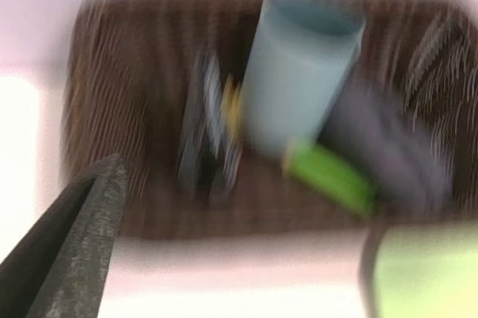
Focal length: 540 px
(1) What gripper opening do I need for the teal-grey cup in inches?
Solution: 2.8
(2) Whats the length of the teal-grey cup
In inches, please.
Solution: 5.0
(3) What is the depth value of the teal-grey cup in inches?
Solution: 14.4
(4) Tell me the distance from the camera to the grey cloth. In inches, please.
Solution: 16.7
